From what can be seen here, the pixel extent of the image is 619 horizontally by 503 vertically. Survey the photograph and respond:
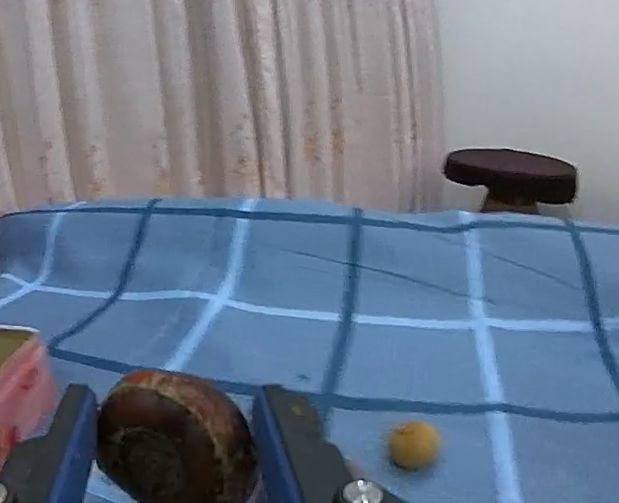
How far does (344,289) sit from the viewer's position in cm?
41.4

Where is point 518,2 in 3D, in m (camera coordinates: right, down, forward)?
(1.111, -1.198, 2.142)

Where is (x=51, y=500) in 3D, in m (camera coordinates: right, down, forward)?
(-0.040, 0.041, 0.067)

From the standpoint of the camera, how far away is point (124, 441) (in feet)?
0.352

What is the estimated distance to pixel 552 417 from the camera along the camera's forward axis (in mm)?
268

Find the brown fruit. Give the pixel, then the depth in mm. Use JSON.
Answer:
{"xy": [177, 455], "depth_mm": 105}

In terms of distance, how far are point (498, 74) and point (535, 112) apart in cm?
26.1

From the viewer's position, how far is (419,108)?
2372mm

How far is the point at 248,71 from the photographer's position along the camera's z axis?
1.517 meters

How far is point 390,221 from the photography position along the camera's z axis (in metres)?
0.451

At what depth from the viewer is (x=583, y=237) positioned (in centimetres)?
40.8

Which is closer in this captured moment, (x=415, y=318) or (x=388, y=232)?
(x=415, y=318)

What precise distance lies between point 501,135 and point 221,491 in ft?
8.564

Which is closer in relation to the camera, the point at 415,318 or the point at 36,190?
the point at 415,318

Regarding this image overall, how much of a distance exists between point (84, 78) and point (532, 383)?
1.199 m

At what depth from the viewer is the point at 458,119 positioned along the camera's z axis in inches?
99.18

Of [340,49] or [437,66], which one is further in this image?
[437,66]

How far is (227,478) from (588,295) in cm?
36.6
